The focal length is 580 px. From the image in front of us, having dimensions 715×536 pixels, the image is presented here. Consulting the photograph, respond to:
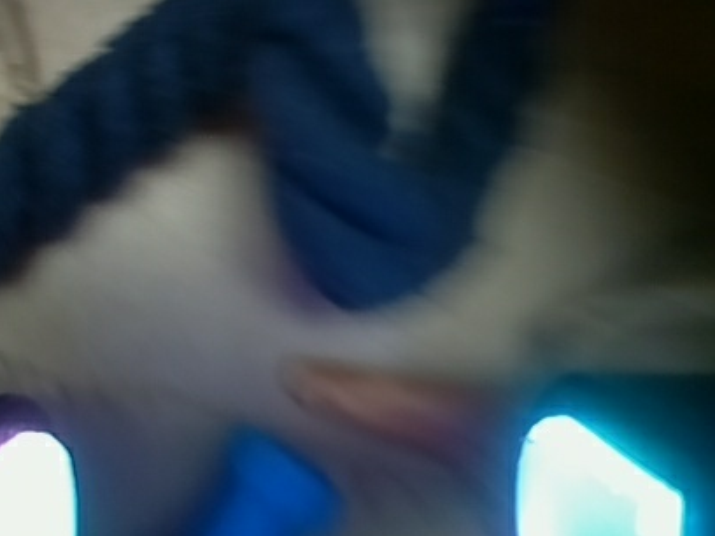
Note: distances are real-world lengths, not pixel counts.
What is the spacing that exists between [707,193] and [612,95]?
2.8cm

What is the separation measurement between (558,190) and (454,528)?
0.068 meters

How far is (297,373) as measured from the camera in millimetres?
104

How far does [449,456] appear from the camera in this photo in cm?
11.1

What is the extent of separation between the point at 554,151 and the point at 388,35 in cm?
4.0

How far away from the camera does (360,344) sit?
10.8cm

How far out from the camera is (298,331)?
0.345 feet

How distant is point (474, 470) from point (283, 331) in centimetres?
4.4

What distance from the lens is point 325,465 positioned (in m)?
0.105

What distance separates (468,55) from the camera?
0.113m

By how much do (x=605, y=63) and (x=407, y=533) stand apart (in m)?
0.099

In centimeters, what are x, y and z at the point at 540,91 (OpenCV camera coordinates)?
(3.6, -3.5, 11.7)

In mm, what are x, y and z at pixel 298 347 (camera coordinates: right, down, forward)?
(-10, 14, 105)

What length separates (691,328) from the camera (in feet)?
0.390

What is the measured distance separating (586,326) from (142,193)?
0.289 feet

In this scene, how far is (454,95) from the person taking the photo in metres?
0.112

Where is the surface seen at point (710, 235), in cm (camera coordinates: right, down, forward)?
(7.1, -0.6, 12.2)

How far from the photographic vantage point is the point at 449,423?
0.365ft
